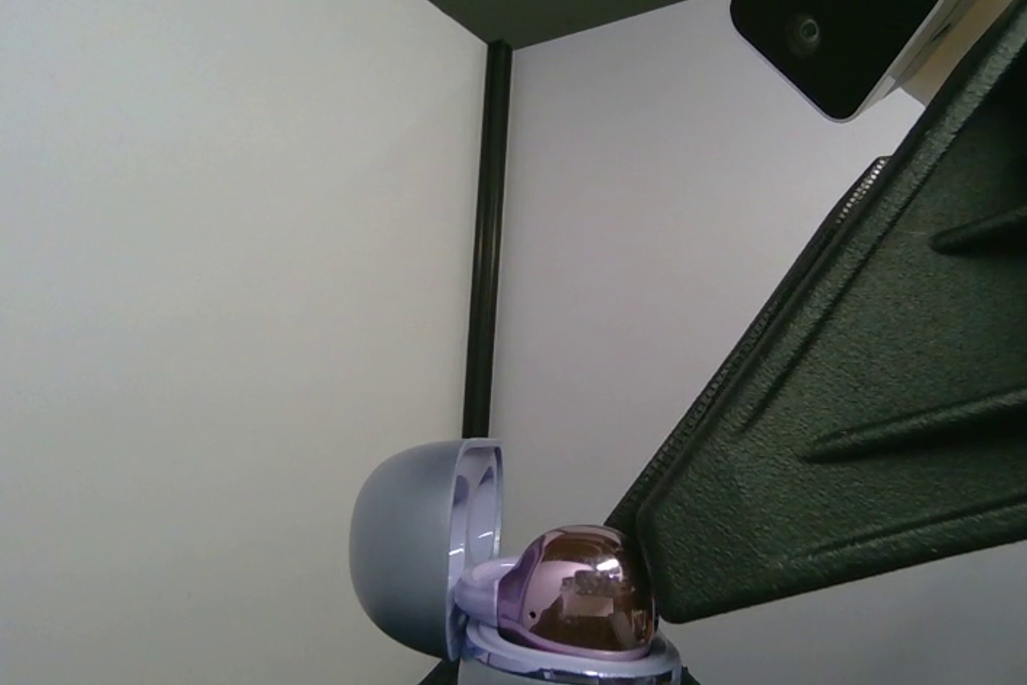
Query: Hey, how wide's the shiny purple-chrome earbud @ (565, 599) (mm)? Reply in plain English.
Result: In reality, the shiny purple-chrome earbud @ (565, 599) is 13 mm wide.
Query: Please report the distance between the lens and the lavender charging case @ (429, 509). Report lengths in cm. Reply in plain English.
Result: The lavender charging case @ (429, 509) is at a depth of 7.0 cm.
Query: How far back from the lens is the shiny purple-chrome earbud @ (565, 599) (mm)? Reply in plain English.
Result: The estimated depth of the shiny purple-chrome earbud @ (565, 599) from the camera is 67 mm.
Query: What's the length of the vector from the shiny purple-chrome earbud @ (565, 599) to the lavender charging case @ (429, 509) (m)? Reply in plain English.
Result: The shiny purple-chrome earbud @ (565, 599) and the lavender charging case @ (429, 509) are 0.018 m apart.
